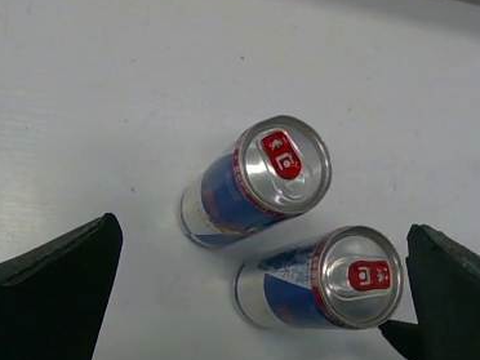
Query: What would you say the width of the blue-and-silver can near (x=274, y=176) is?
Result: about 48 mm
